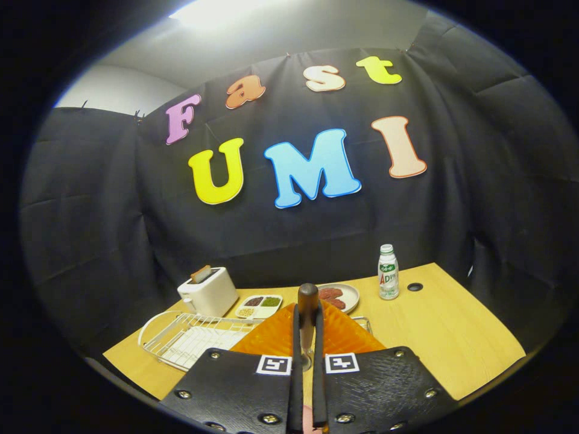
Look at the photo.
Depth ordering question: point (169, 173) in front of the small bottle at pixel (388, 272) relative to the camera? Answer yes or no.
no
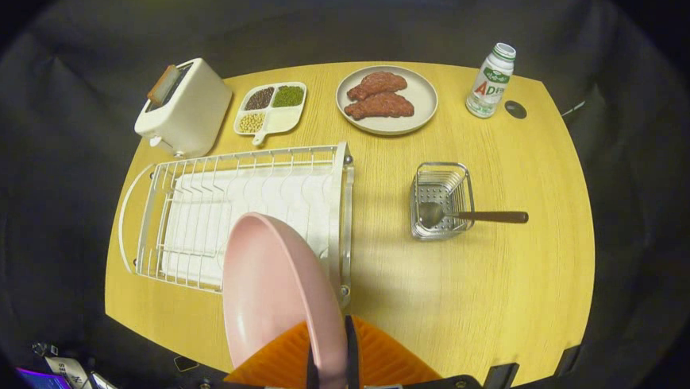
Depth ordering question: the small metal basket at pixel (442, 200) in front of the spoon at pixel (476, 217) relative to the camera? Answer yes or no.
no
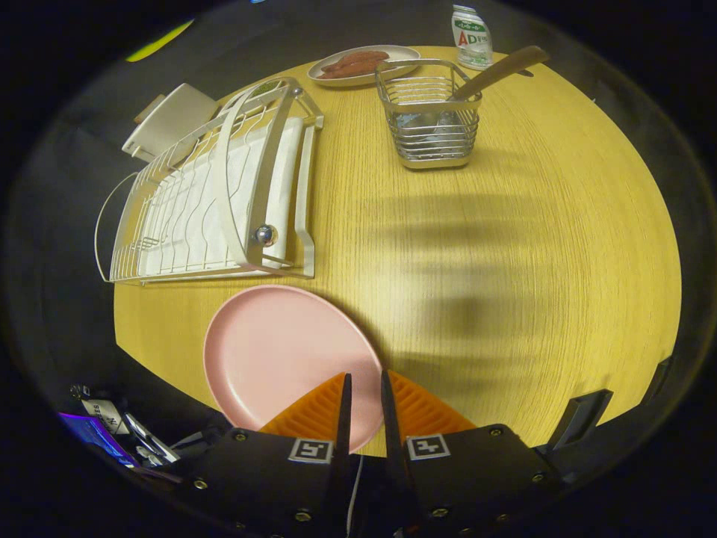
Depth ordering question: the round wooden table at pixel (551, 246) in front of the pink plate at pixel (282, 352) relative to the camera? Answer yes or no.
yes
